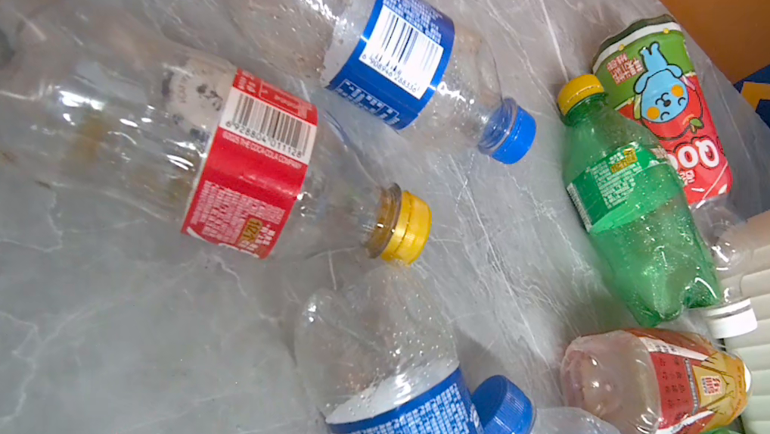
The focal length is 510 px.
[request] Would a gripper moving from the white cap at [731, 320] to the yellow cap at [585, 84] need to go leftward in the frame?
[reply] yes
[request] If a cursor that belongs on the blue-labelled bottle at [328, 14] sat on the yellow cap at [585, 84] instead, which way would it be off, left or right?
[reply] right
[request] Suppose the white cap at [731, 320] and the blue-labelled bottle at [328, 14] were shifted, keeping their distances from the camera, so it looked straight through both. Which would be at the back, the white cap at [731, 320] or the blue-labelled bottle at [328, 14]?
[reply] the white cap
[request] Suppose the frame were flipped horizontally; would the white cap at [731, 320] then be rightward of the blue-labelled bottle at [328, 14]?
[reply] no
